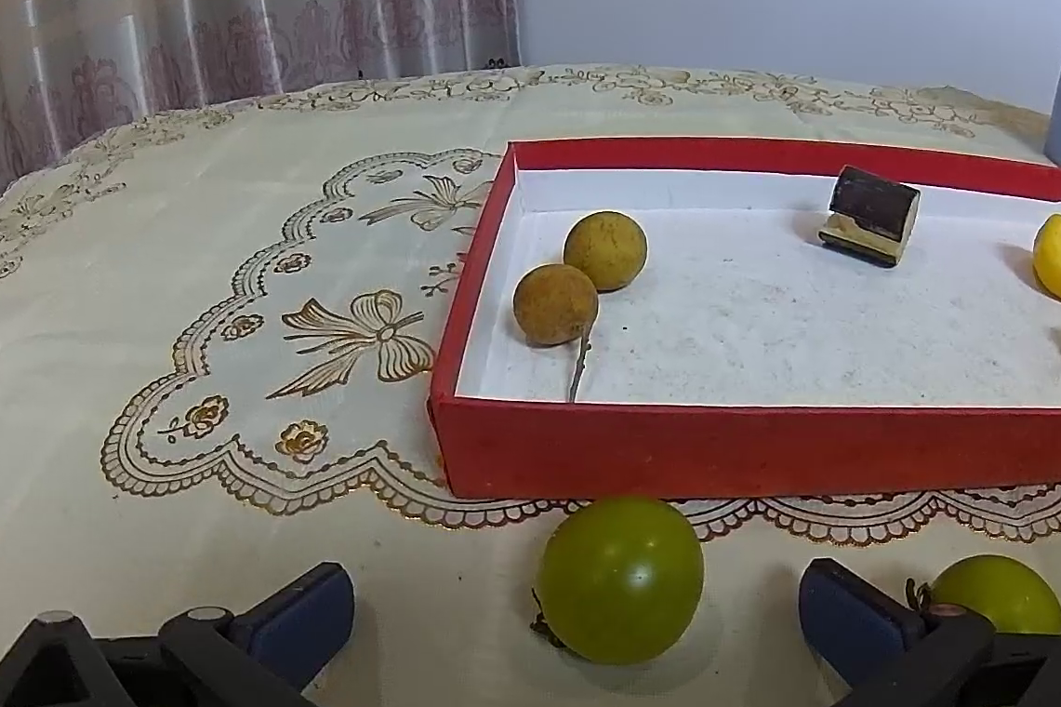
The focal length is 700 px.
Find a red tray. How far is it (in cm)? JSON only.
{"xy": [777, 365], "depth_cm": 22.0}
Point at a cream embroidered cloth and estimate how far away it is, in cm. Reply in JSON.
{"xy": [142, 398], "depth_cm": 22.1}
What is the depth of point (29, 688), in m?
0.066
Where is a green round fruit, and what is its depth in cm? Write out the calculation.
Location: (622, 566)
Opposite edges: (620, 498), (620, 664)
Span in the image = 664 - 498 = 166 px
Actual span: about 3.4 cm
Distance from the camera = focal length * actual span / span in the image = 700 * 3.4 / 166 = 14.3 cm
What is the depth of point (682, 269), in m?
0.267
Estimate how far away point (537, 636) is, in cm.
14.9
